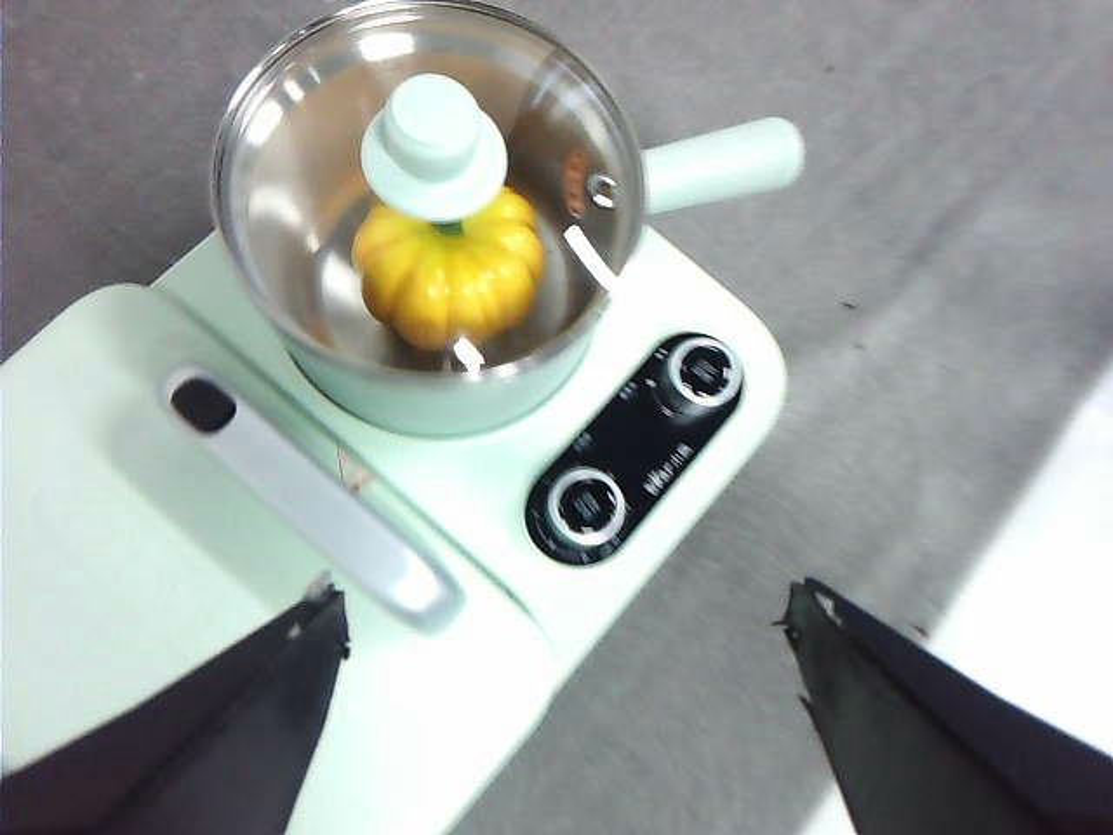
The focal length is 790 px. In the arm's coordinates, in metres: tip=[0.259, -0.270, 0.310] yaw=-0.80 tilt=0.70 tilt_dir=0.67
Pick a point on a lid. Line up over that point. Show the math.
Lid: pixel (430, 166)
Spot straight below the gripper: (535, 659)
Offset right in the picture ≈ -0.039 m
Offset up in the picture ≈ 0.152 m
Picture right, in the arm's axes = (cos(yaw), sin(yaw)) = (cos(-0.80), sin(-0.80)) = (0.697, -0.717)
Picture up, in the arm's axes = (-sin(yaw), cos(yaw)) = (0.717, 0.697)
Move = offset right × picture right + offset up × picture up = -0.039 × (0.697, -0.717) + 0.152 × (0.717, 0.697) = (0.082, 0.134) m
Target = tip + move = (0.259, -0.270) + (0.082, 0.134) = (0.341, -0.136) m
Length of the move = √(0.082² + 0.134²) = 0.157 m
Lined up already (within 0.02 m)? 0.157 ≥ 0.02, so no
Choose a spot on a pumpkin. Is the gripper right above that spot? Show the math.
Pumpkin: pixel (449, 270)
Spot straight below the gripper: (535, 659)
Offset right in the picture ≈ -0.037 m
Offset up in the picture ≈ 0.150 m
Picture right, in the arm's axes = (cos(yaw), sin(yaw)) = (cos(-0.80), sin(-0.80)) = (0.697, -0.717)
Picture up, in the arm's axes = (-sin(yaw), cos(yaw)) = (0.717, 0.697)
Move = offset right × picture right + offset up × picture up = -0.037 × (0.697, -0.717) + 0.150 × (0.717, 0.697) = (0.082, 0.131) m
Target = tip + move = (0.259, -0.270) + (0.082, 0.131) = (0.341, -0.139) m
Length of the move = √(0.082² + 0.131²) = 0.155 m
Lined up (within 0.02 m)? 0.155 ≥ 0.02, so no
